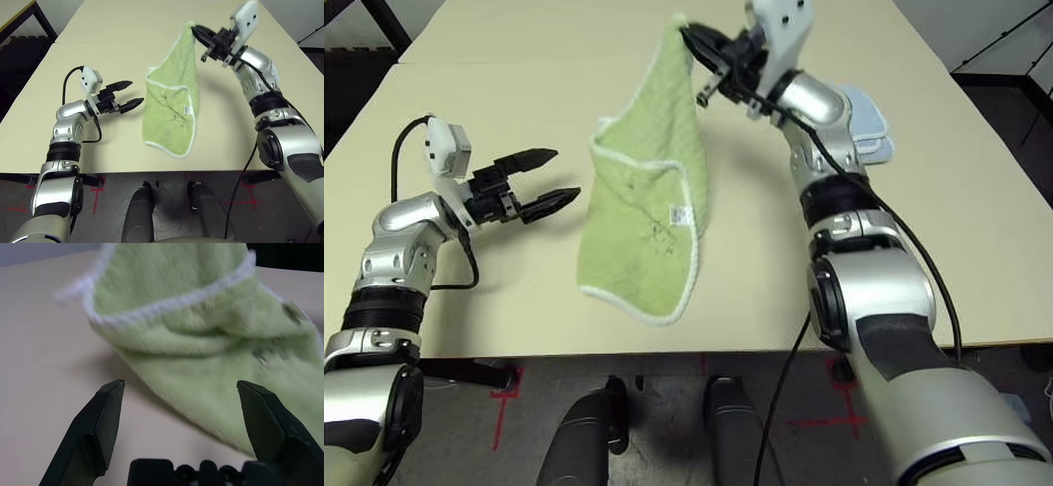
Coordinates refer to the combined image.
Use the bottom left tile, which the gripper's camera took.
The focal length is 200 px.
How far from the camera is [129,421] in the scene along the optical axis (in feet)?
0.767

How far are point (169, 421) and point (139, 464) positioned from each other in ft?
0.563

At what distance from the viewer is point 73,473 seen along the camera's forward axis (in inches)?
2.57

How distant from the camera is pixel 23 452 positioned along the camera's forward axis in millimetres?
210

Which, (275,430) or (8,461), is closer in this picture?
(275,430)

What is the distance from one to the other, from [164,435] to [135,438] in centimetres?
3.1

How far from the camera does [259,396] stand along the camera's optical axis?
0.314 ft

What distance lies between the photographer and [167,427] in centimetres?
22.4

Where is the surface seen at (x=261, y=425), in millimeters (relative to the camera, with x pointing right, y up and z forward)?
(45, -26, 91)

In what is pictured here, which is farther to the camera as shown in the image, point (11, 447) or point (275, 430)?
point (11, 447)

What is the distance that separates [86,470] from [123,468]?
13.0cm

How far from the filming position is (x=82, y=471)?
0.071m

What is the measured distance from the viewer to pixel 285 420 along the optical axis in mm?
80

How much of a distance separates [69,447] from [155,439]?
0.516 ft

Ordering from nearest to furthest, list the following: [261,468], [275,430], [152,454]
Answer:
[261,468] → [275,430] → [152,454]

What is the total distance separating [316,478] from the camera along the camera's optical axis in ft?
0.213

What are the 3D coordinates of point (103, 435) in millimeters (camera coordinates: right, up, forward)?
(-24, -28, 83)
